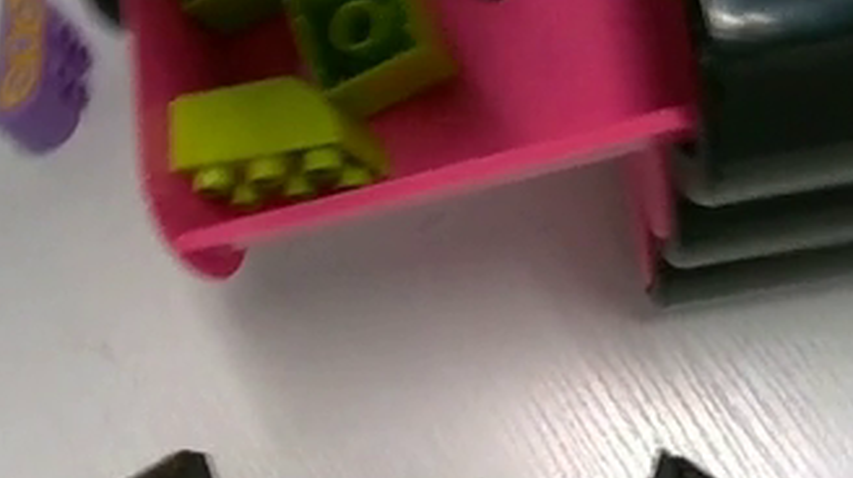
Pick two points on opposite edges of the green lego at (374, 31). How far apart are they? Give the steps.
True size ≈ 3.3 cm
Endpoints: (308, 62), (426, 8)
Apparent size = √((426 − 308)² + (62 − 8)²) = 130 px
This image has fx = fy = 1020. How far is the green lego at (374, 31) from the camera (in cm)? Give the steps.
Distance = focal length × true size ÷ apparent size = 1020 × 3.3 ÷ 130 = 25.9 cm
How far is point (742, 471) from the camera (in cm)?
36.3
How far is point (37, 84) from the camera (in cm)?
37.8
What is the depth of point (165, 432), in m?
0.385
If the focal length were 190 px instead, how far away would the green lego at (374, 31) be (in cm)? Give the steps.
Distance = focal length × true size ÷ apparent size = 190 × 3.3 ÷ 130 = 4.8 cm
